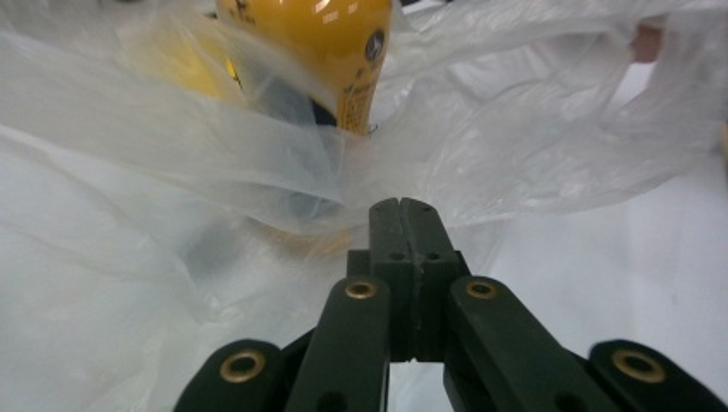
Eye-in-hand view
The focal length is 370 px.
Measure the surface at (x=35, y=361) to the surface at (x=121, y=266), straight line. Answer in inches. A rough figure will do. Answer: about 2 inches
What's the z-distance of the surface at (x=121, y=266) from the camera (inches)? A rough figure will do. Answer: about 8 inches
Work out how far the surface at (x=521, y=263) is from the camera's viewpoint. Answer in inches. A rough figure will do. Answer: about 8 inches
